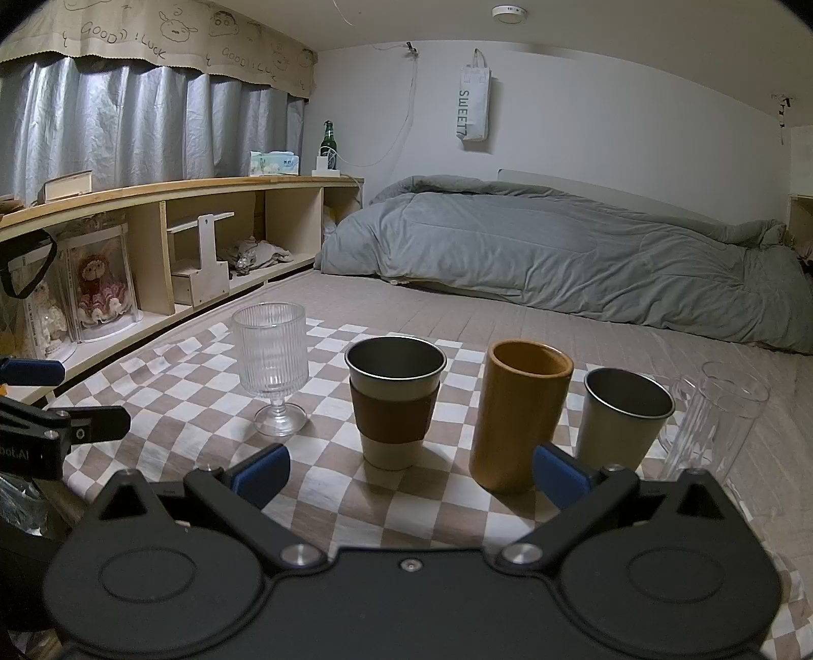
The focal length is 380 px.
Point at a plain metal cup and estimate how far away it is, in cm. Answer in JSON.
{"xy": [622, 420], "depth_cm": 25.6}
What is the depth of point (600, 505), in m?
0.07
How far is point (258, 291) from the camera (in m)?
0.97
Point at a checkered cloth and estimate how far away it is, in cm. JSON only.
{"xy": [190, 408], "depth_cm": 38.8}
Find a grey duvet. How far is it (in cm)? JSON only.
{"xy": [546, 248], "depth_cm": 109.5}
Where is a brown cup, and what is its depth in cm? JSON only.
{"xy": [526, 381], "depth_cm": 26.6}
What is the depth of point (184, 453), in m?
0.33
